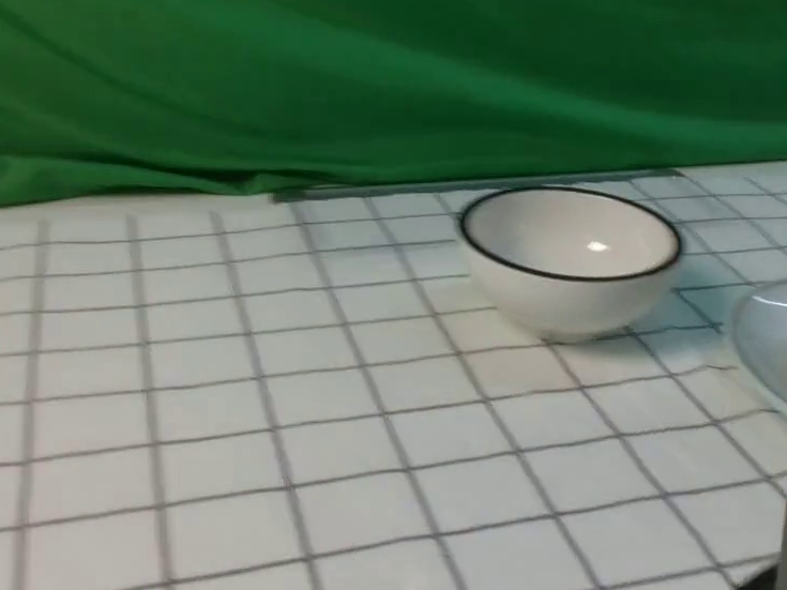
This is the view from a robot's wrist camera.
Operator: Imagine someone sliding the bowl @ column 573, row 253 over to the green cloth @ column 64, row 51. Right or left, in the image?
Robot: left
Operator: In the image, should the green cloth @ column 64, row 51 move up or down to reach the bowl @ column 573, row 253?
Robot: down
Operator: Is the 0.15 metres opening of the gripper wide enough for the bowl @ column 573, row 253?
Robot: yes
